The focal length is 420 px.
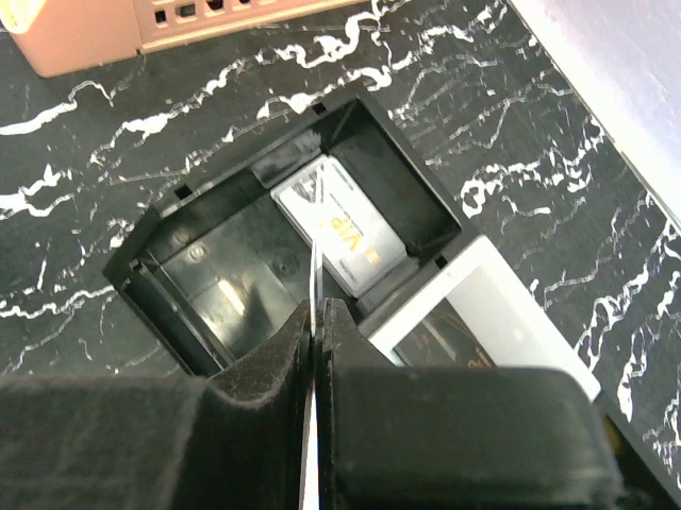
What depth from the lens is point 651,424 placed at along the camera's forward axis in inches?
14.05

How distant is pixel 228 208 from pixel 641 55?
0.390m

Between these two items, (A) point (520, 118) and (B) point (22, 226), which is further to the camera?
(A) point (520, 118)

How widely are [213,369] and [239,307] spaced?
2.25 inches

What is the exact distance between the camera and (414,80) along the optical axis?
0.356 m

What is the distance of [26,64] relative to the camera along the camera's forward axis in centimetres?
26.9

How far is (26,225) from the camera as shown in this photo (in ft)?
0.826

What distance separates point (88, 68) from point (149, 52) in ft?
0.136

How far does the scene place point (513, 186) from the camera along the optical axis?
1.195 ft

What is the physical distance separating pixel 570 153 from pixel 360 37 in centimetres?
22.3

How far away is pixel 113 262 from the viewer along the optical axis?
0.733ft

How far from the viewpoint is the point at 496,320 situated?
27.6 centimetres

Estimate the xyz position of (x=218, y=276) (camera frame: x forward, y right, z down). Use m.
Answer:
(0.275, -0.081, 0.012)

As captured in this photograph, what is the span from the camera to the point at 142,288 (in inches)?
8.90

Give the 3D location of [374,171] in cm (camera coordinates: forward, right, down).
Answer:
(28.2, 2.2, -5.9)

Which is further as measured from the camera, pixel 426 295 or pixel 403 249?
pixel 403 249

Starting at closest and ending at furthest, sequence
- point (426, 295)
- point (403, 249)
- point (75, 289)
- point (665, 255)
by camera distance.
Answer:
1. point (426, 295)
2. point (75, 289)
3. point (403, 249)
4. point (665, 255)

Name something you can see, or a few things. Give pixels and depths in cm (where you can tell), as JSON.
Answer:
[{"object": "credit card", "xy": [315, 266]}, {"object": "black tray", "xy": [228, 282], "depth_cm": 27.6}]
